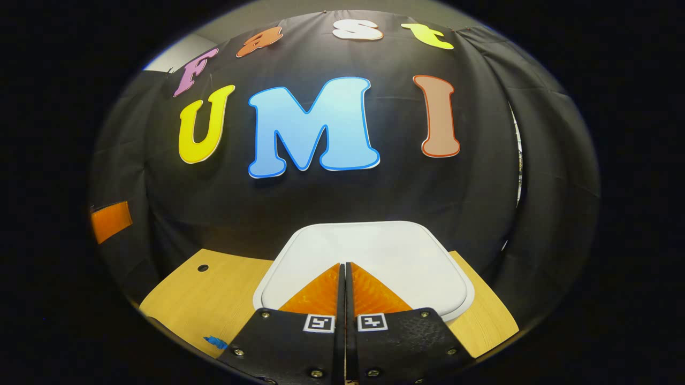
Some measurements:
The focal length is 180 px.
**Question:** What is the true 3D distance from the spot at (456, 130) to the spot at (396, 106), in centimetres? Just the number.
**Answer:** 20.2

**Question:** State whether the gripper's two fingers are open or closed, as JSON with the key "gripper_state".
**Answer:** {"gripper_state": "closed"}

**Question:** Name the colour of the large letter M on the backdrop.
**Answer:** Light blue

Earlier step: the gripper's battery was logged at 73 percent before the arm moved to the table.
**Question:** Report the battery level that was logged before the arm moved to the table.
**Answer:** The gripper's battery was logged at 73 percent.

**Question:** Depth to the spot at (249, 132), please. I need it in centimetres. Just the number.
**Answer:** 38.9

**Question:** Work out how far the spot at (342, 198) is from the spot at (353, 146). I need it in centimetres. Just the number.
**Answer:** 14.9

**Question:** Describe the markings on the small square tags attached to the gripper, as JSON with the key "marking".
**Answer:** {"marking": "black and white fiducial pattern"}

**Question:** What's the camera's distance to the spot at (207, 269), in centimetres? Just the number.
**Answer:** 44.1

